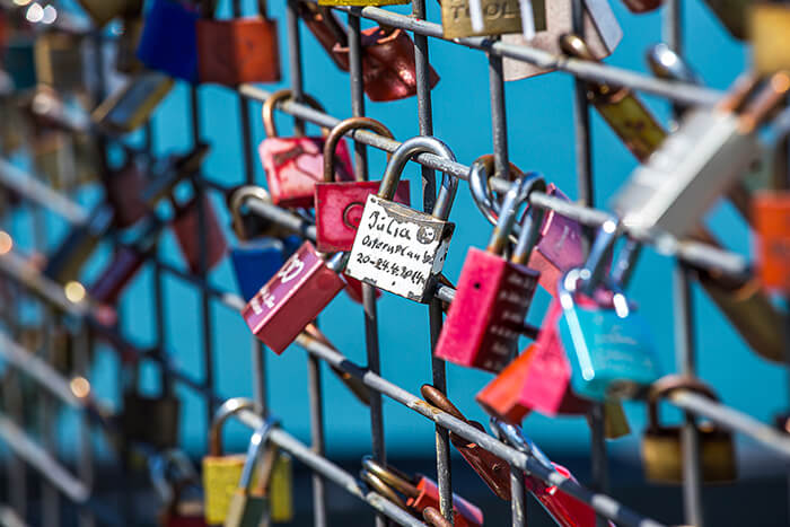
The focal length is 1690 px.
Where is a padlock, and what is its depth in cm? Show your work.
Pixel: (493, 290)
Opposite edges: (468, 365), (534, 173)
Size in the image = sqrt((534 - 468)^2 + (365 - 173)^2) = 203 px
Physical size ≈ 7.7 cm
Distance = focal length * physical size / size in the image = 1690 * 7.7 / 203 = 64.1 cm
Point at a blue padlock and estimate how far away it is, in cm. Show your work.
Pixel: (603, 334)
Opposite edges: (596, 239), (621, 395)
Size in the image = sqrt((621 - 596)^2 + (395 - 239)^2) = 158 px
Physical size ≈ 5.5 cm
Distance = focal length * physical size / size in the image = 1690 * 5.5 / 158 = 58.8 cm
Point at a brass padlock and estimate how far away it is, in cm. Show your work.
Pixel: (673, 441)
Opposite edges: (652, 385), (711, 482)
Size in the image = sqrt((711 - 652)^2 + (482 - 385)^2) = 114 px
Physical size ≈ 4.2 cm
Distance = focal length * physical size / size in the image = 1690 * 4.2 / 114 = 62.3 cm
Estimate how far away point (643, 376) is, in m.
0.580
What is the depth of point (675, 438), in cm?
62.6
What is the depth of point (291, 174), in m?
0.828
